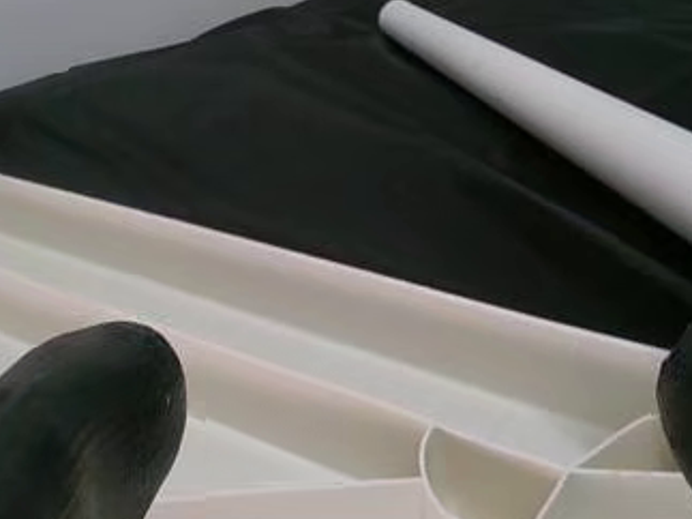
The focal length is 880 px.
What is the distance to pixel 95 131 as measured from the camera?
1.707ft

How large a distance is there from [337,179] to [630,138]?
0.147m

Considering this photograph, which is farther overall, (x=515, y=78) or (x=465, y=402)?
(x=515, y=78)

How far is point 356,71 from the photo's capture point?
0.547 metres

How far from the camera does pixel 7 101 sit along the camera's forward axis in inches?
21.84

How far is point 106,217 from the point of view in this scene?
13.23 inches

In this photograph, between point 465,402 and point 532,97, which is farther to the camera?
point 532,97

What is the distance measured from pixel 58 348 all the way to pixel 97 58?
542mm

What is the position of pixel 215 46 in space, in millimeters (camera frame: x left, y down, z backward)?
(89, -145, -605)

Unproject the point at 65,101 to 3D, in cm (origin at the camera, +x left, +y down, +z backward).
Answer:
(17.4, -9.7, -54.7)

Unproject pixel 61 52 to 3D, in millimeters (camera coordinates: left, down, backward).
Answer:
(185, -134, -577)

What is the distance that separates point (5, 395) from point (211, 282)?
0.791 feet

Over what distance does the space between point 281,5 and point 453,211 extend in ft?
1.074

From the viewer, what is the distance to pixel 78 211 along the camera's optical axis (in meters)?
0.344

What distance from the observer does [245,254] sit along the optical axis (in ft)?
0.992

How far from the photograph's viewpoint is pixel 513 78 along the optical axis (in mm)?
441

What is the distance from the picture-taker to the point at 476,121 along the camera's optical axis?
46.6 centimetres

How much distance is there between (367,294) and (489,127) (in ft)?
0.698

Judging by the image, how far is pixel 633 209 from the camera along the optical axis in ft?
1.192

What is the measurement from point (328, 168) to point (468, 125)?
79mm
